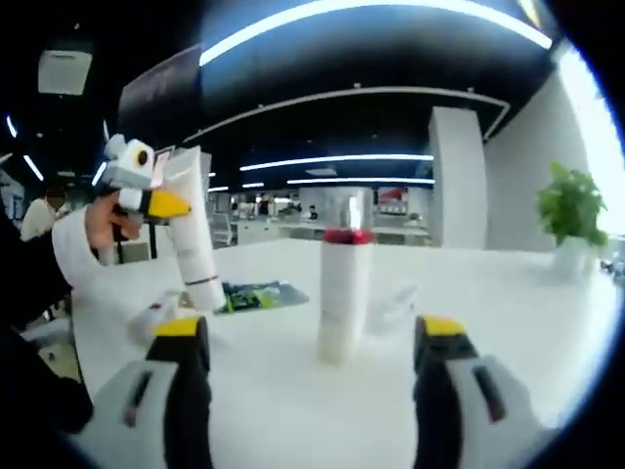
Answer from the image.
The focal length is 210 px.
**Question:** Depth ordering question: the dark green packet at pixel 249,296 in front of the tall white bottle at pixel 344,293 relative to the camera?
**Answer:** no

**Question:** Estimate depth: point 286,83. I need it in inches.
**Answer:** about 94.1 inches

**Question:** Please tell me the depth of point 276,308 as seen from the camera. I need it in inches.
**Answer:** about 11.7 inches

